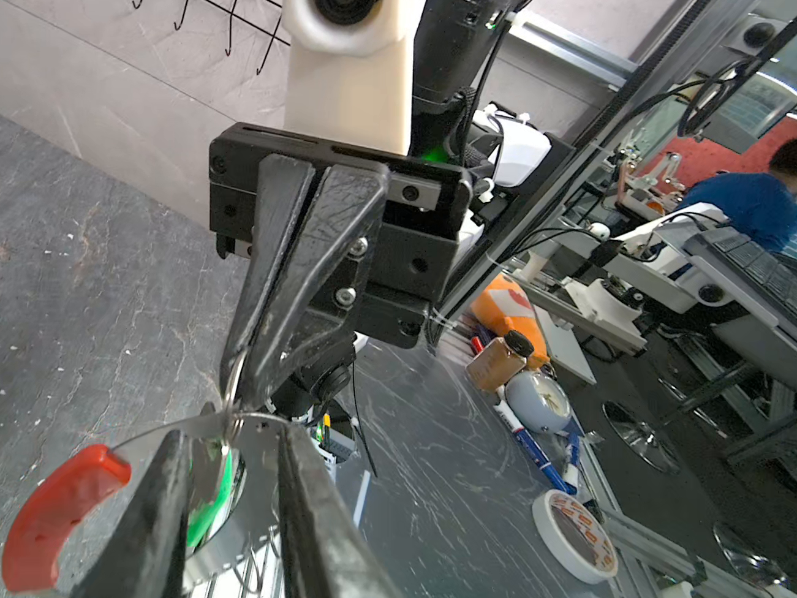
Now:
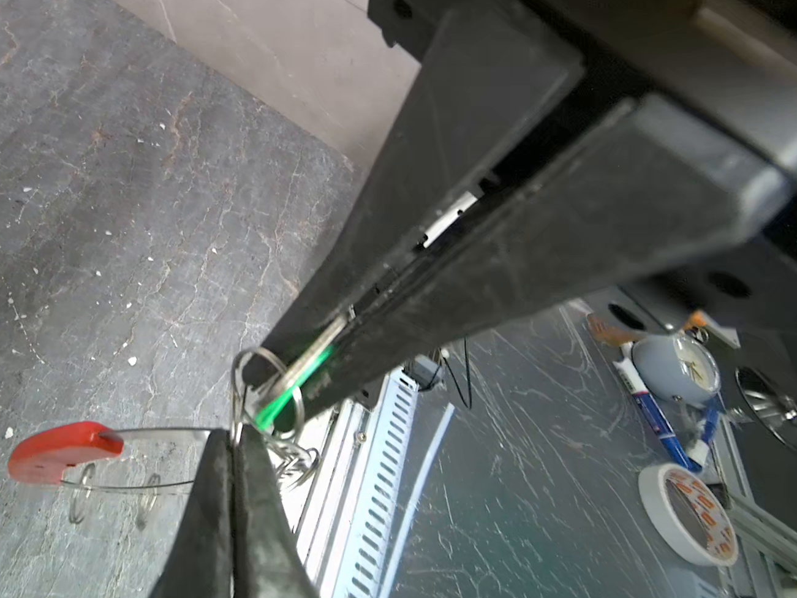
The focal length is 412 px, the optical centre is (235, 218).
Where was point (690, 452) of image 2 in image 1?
[565, 476]
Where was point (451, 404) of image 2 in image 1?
[367, 471]
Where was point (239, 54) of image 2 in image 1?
[143, 166]
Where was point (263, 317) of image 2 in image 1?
[181, 413]
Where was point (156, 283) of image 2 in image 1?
[67, 394]
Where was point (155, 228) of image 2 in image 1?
[65, 336]
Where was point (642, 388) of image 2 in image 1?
[519, 425]
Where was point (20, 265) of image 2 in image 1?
out of view
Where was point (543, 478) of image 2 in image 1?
[456, 528]
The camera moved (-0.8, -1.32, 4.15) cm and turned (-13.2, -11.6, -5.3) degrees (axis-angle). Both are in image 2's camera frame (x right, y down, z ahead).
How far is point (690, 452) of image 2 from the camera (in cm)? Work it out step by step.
In image 1: (565, 476)
Lens distortion: small, but non-square pixels can throw off triangulation
Depth ≈ 52.7 cm
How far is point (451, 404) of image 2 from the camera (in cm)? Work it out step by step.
In image 1: (367, 471)
Lens distortion: small, but non-square pixels can throw off triangulation
Depth ≈ 48.0 cm
